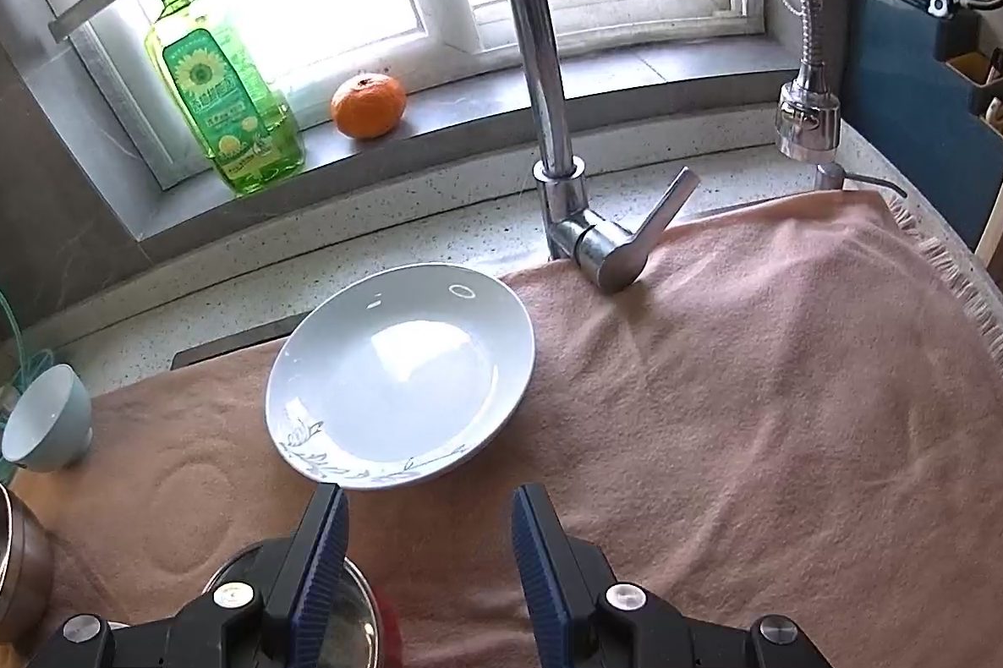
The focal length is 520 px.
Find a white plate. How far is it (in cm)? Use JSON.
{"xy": [404, 371], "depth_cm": 35.8}
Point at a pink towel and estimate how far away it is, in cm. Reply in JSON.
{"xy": [785, 424], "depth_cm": 24.9}
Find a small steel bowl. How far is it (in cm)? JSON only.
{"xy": [357, 631], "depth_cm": 23.1}
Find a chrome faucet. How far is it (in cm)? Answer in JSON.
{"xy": [611, 253], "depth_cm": 31.7}
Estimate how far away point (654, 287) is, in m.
0.336
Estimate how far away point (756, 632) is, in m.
0.064
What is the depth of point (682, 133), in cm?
44.8
